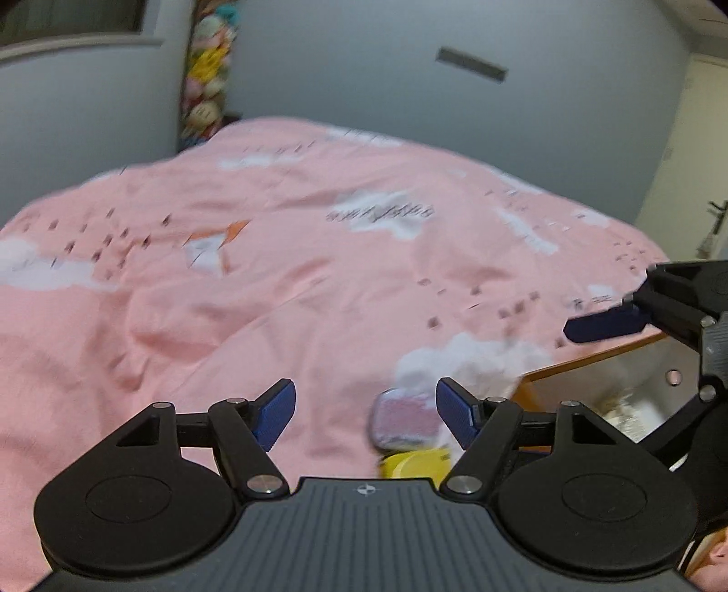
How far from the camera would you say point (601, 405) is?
30.5 cm from the camera.
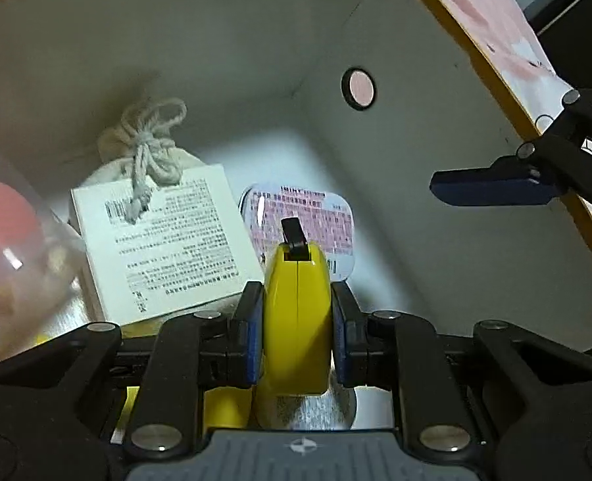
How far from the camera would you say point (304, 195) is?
23.7 cm from the camera.
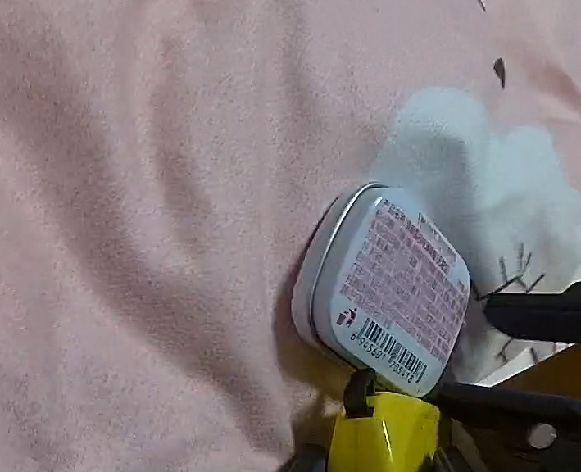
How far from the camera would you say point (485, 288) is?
19.3 cm from the camera.
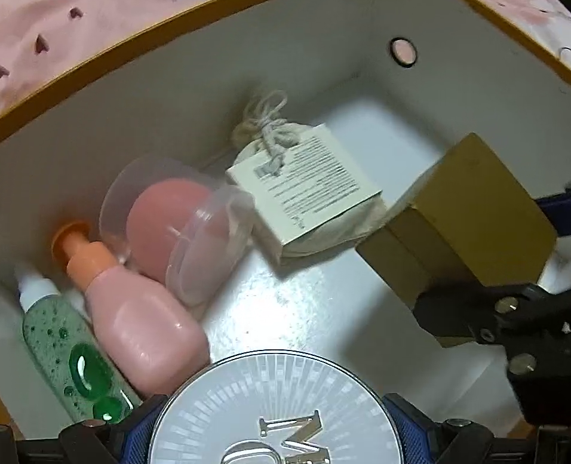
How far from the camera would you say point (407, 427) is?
10.5 cm from the camera.
